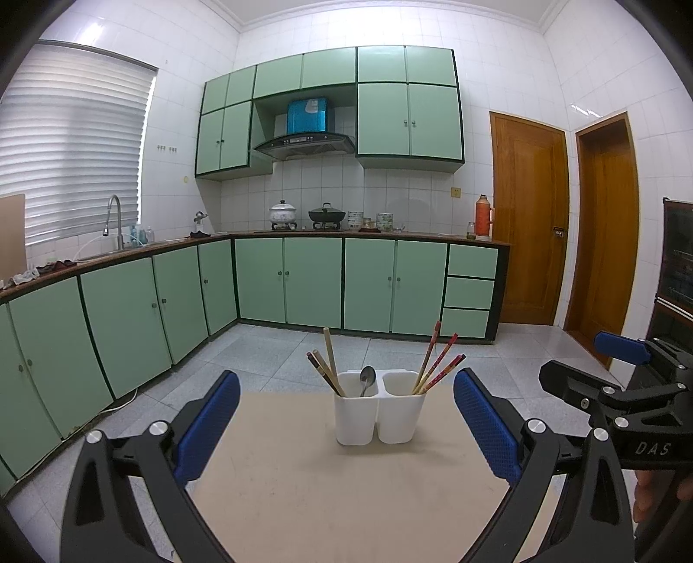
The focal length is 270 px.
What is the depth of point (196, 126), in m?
1.867
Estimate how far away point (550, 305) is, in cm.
211.8
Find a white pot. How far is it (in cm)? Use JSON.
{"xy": [282, 211], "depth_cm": 208.4}
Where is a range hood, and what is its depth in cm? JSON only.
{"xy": [297, 145], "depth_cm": 181.2}
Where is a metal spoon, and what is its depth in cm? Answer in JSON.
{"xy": [367, 378], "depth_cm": 44.0}
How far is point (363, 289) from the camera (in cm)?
191.1
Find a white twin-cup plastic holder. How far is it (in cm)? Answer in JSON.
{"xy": [388, 407], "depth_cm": 38.9}
